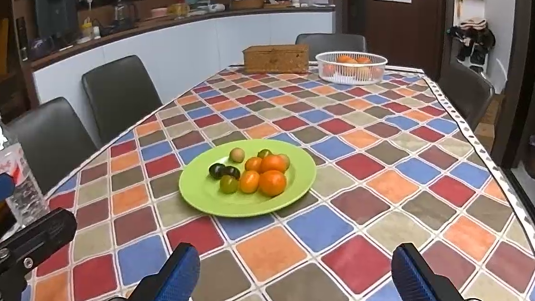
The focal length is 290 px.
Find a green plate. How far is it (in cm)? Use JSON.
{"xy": [200, 191], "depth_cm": 43.4}
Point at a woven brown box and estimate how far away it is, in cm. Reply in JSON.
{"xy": [261, 59], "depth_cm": 108.9}
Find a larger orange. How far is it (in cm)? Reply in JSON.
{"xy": [271, 181], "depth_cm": 41.5}
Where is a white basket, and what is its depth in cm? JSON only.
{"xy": [361, 74], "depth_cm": 90.7}
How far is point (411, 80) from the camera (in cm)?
101.0
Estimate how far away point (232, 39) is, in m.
2.072
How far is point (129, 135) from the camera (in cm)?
66.4
